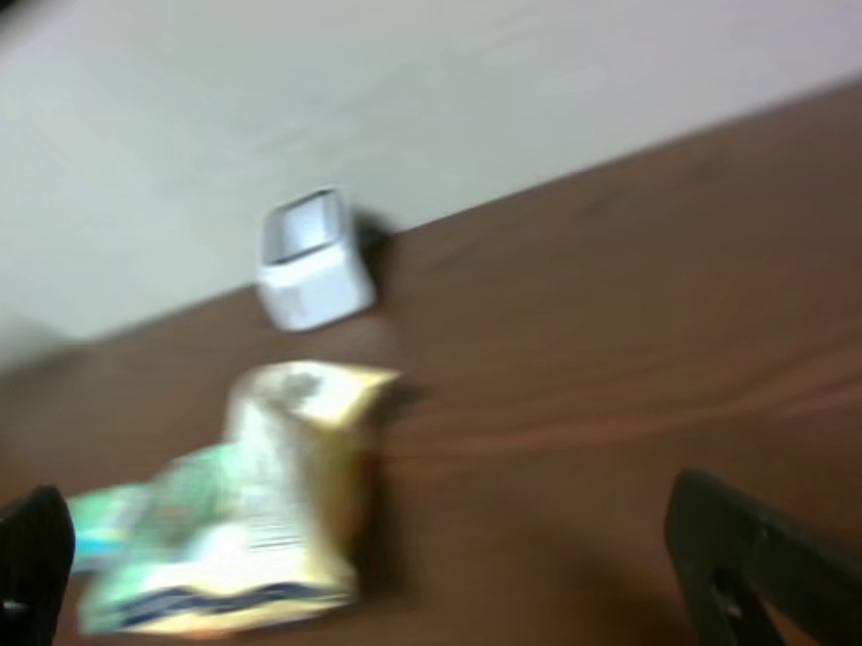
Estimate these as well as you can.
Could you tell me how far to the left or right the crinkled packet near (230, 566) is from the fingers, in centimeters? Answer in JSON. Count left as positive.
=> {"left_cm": 6}
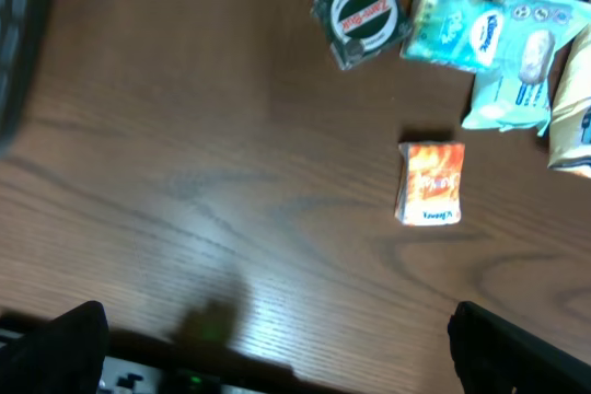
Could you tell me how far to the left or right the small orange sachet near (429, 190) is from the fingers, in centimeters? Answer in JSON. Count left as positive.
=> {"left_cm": -13}
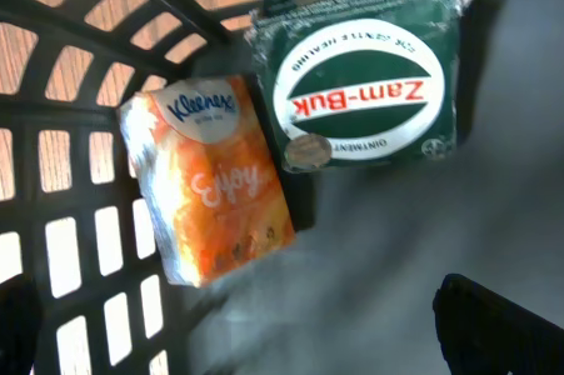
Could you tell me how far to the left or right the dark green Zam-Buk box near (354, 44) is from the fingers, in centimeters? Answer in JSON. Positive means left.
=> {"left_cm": -4}
